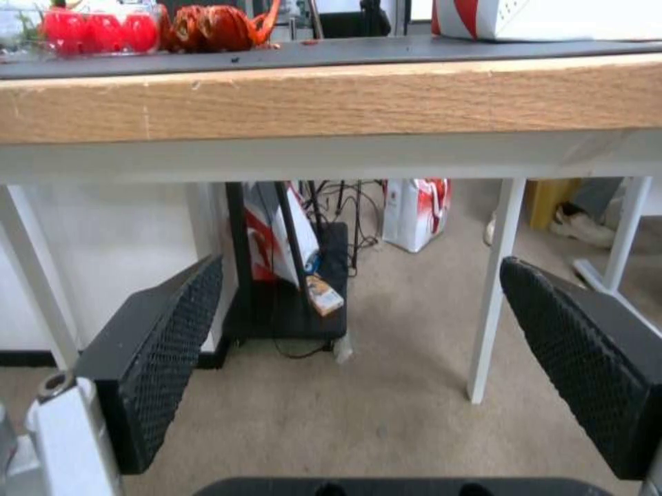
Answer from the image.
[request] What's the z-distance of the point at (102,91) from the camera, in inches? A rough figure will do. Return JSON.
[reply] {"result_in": 7}
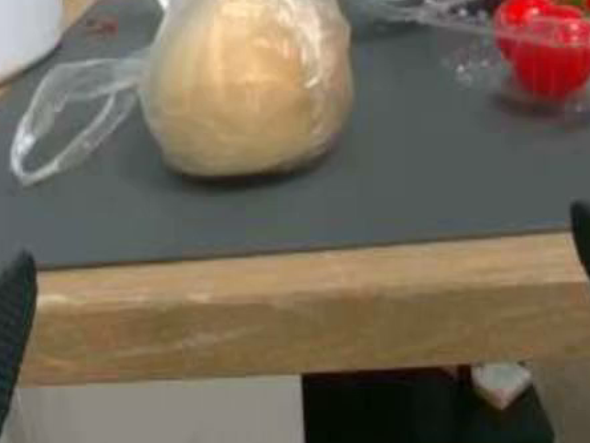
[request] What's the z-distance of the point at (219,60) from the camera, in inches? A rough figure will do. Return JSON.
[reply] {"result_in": 9}
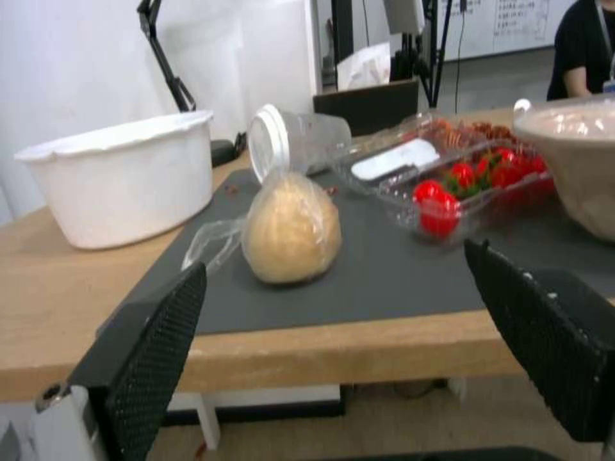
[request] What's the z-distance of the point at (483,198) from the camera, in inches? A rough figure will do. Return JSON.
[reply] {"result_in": 10}
